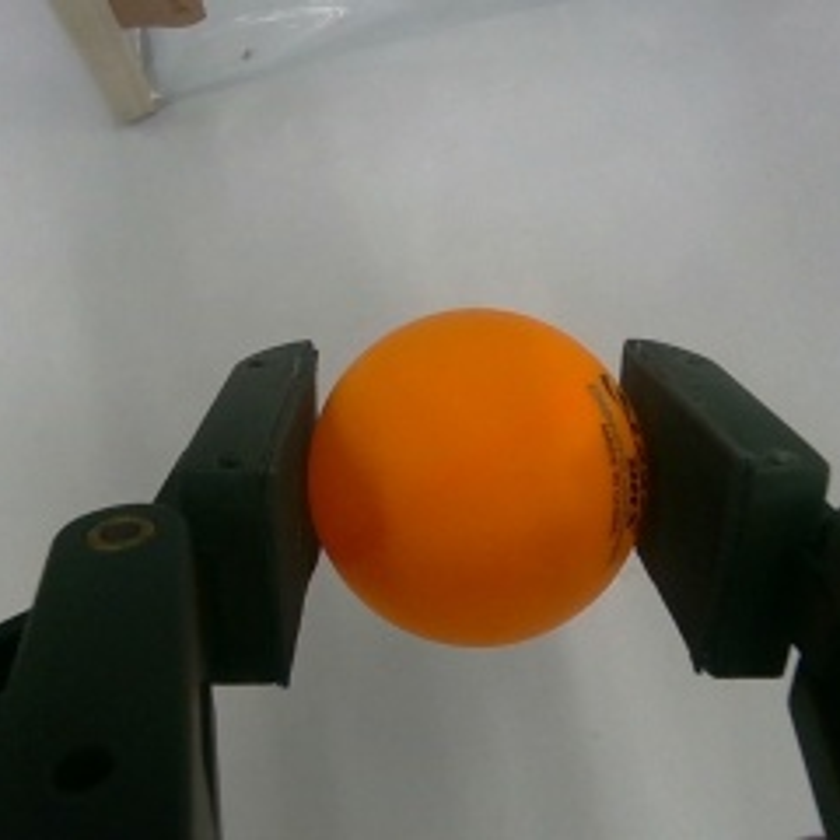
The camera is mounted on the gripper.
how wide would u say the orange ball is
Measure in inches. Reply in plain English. The width of the orange ball is 1.6 inches.
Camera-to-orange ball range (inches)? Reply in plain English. Relative to the camera, the orange ball sits at a depth of 3.4 inches.
